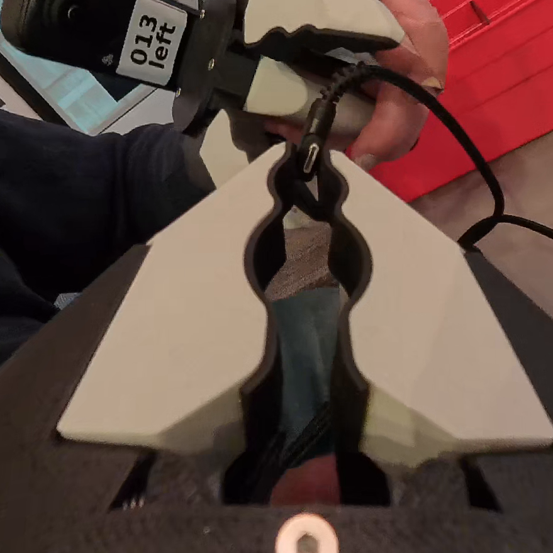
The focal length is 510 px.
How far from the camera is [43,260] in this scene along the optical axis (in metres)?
0.44

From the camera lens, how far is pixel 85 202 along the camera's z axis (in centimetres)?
44.2

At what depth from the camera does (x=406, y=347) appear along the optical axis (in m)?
0.08

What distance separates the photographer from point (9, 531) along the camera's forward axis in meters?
0.06

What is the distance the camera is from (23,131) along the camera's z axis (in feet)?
1.38

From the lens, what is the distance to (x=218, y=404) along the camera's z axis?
0.07 metres

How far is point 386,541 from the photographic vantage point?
0.05m

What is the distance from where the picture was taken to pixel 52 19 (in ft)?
0.67

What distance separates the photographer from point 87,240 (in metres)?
0.45
